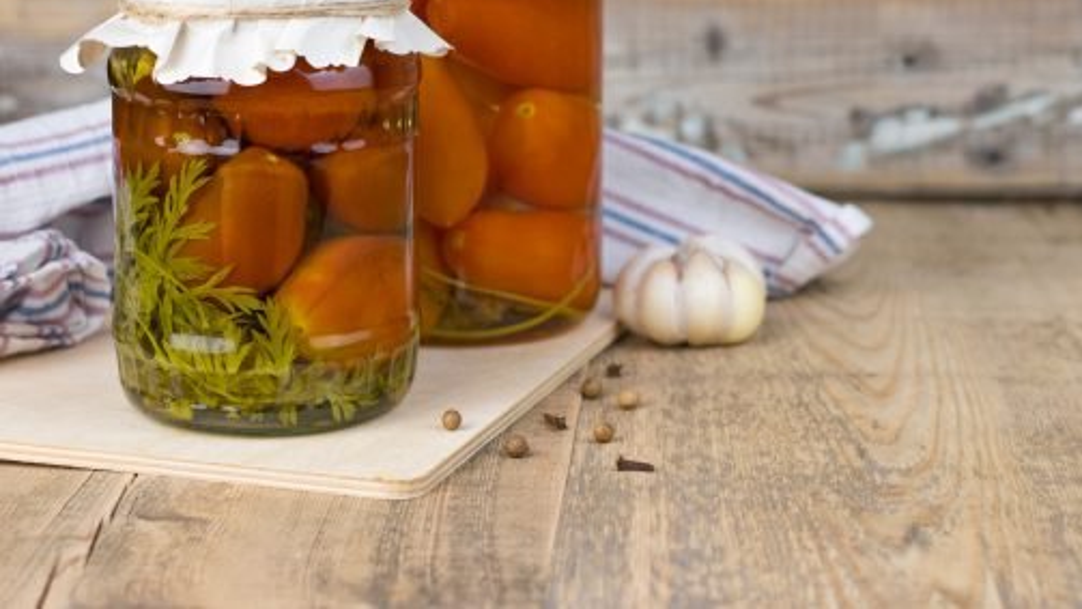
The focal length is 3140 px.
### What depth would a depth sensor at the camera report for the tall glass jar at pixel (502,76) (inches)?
It's roughly 43.4 inches from the lens.

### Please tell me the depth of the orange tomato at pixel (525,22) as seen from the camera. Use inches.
The depth is 43.3 inches.

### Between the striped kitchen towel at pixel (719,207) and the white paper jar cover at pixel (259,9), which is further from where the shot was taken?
The striped kitchen towel.

